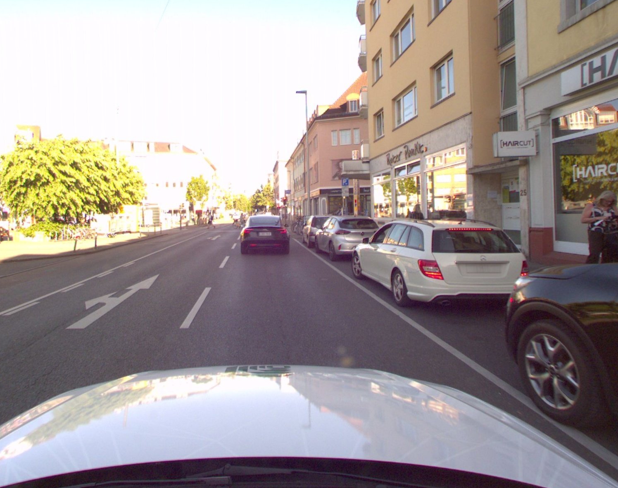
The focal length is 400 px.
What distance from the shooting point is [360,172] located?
24.2m

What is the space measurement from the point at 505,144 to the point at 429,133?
6.11 metres

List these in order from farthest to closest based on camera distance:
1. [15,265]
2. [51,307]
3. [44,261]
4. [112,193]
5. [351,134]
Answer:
1. [351,134]
2. [112,193]
3. [44,261]
4. [15,265]
5. [51,307]

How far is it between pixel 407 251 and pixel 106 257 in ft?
41.6

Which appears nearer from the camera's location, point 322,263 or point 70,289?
point 70,289

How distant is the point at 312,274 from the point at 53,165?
21.2 meters

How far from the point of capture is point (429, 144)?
1617 cm

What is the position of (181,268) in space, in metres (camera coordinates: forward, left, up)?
(10.87, 3.59, -0.68)

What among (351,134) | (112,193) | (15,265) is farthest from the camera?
(351,134)

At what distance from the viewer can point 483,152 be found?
13.2 meters

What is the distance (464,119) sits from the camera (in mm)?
13524

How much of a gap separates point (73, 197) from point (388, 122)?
18774mm

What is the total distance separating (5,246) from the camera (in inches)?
755

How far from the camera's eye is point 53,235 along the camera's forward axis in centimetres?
2291

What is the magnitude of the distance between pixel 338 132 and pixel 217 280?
35.4 m

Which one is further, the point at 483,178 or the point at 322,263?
the point at 483,178

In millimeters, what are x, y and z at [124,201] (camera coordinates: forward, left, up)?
(33202, 16331, 3658)

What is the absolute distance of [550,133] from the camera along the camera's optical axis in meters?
10.2

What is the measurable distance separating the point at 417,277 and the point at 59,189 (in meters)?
23.4

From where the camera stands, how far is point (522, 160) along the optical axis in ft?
35.3

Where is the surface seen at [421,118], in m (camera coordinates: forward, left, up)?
(16.73, -4.44, 5.06)

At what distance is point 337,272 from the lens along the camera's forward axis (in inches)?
419

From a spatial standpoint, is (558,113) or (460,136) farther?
(460,136)
